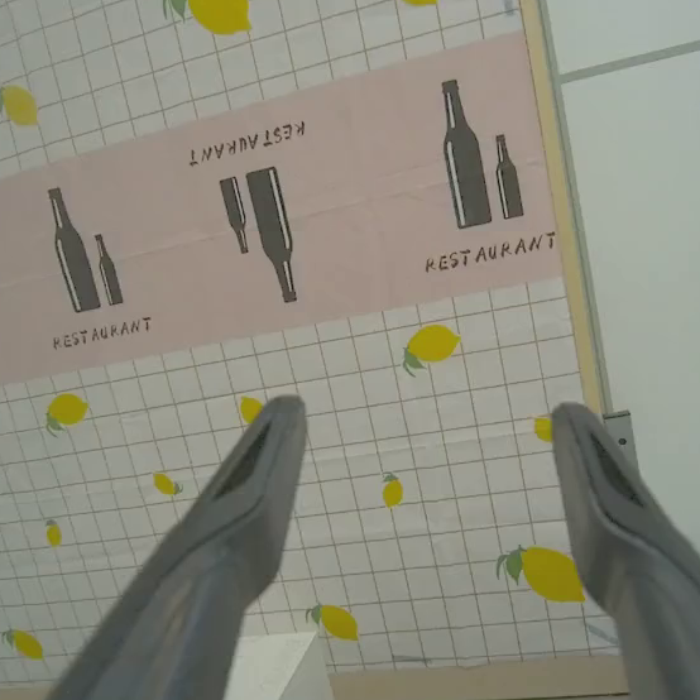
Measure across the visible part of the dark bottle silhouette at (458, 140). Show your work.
Physical size ≈ 18.6 cm
Opposite edges: (448, 82), (475, 226)
Size in the image = √((475 − 448)² + (226 − 82)²) = 147 px
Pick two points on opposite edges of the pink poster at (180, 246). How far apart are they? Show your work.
Physical size ≈ 30.5 cm
Opposite edges: (156, 134), (201, 342)
Size in the image = √((201 − 156)² + (342 − 134)²) = 213 px
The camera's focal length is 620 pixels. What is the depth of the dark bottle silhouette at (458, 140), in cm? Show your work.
Depth = focal length × physical size ÷ size in the image = 620 × 18.6 ÷ 147 = 78.4 cm
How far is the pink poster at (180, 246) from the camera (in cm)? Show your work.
Depth = focal length × physical size ÷ size in the image = 620 × 30.5 ÷ 213 = 88.8 cm
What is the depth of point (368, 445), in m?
0.902
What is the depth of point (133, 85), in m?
0.877
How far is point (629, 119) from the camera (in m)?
0.905
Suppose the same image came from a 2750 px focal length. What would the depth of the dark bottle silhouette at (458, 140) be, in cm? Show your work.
Depth = focal length × physical size ÷ size in the image = 2750 × 18.6 ÷ 147 = 348.0 cm
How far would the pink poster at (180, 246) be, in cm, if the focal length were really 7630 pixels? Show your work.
Depth = focal length × physical size ÷ size in the image = 7630 × 30.5 ÷ 213 = 1092.6 cm
